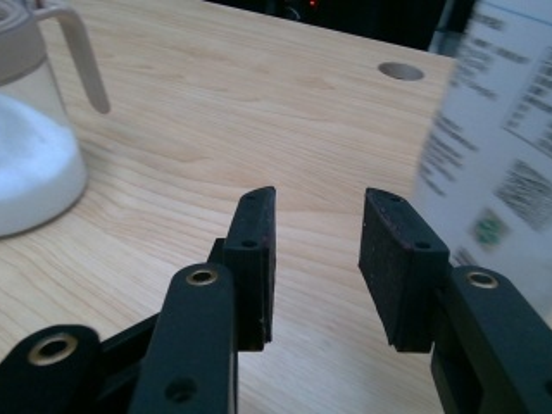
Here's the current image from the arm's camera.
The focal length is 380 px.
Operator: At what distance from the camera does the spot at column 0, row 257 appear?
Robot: 0.182 m.
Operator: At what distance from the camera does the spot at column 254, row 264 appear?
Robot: 0.074 m.
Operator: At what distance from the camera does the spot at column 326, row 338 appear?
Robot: 0.158 m.
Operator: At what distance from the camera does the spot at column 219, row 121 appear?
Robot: 0.291 m.
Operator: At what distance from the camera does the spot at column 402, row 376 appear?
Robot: 0.147 m.
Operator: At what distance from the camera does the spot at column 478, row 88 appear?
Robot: 0.127 m.
